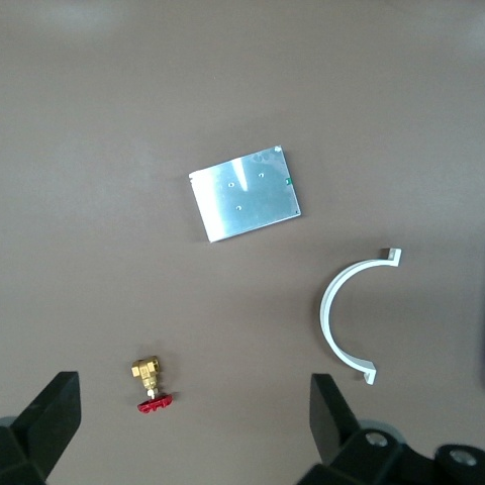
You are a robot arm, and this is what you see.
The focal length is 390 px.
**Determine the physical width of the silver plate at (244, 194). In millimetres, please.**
Looks like 129 mm.

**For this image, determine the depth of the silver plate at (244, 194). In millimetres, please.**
531 mm or so.

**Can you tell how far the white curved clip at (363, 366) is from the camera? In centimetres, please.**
55.8 cm.

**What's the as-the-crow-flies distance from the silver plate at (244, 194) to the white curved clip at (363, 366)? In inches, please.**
Roughly 11.7 in.

